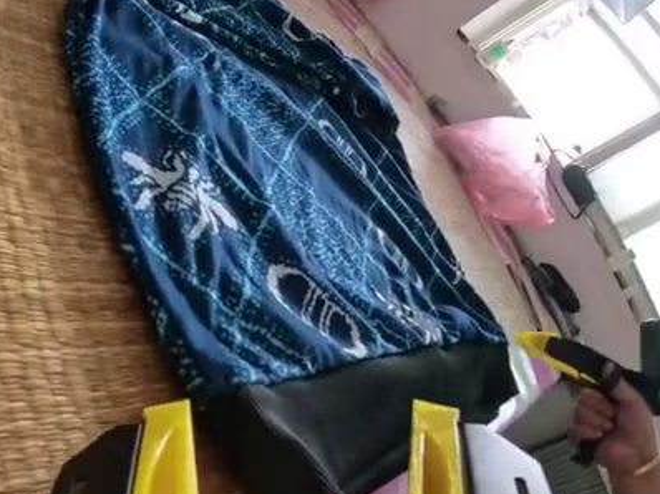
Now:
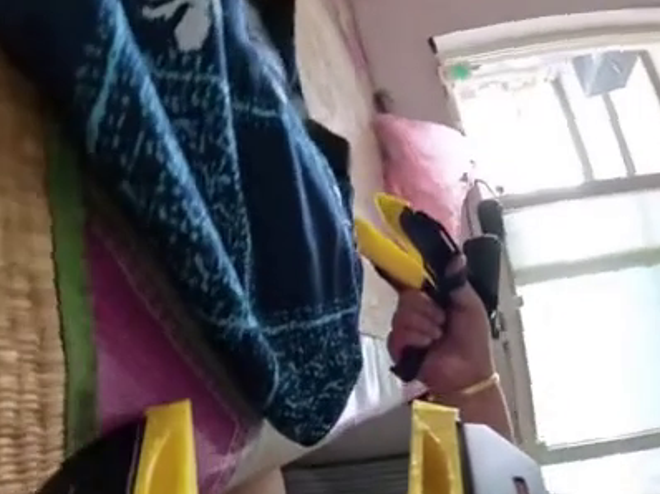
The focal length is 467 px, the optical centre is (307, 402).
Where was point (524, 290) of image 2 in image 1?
[634, 240]
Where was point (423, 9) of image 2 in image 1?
[439, 4]
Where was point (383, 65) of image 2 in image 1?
[425, 73]
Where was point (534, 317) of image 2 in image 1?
[652, 264]
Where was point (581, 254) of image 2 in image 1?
out of view
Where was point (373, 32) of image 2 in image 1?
[405, 42]
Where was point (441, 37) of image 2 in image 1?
[467, 25]
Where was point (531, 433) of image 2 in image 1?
out of view
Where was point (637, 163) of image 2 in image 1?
out of view
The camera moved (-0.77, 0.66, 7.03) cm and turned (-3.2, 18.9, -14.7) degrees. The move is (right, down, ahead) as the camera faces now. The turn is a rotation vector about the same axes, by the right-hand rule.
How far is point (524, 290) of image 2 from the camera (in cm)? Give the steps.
Match in image 1: (634, 240)
Lens distortion: too large to triangulate
Depth ~ 181.0 cm
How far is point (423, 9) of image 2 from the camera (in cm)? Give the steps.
Match in image 1: (439, 4)
Lens distortion: too large to triangulate
Depth ~ 155.6 cm
